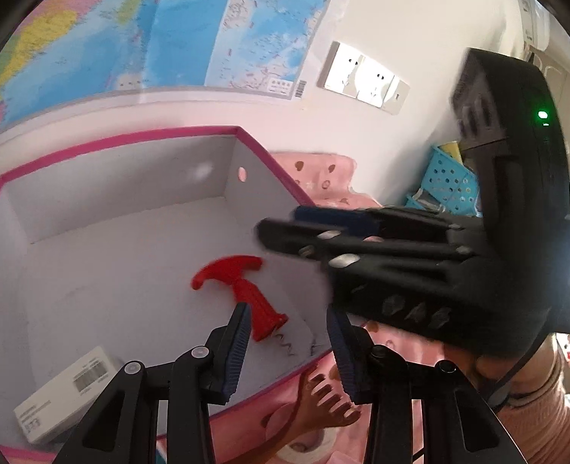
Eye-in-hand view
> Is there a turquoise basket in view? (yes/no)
Yes.
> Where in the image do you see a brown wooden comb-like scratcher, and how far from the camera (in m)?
column 319, row 402, 0.147 metres
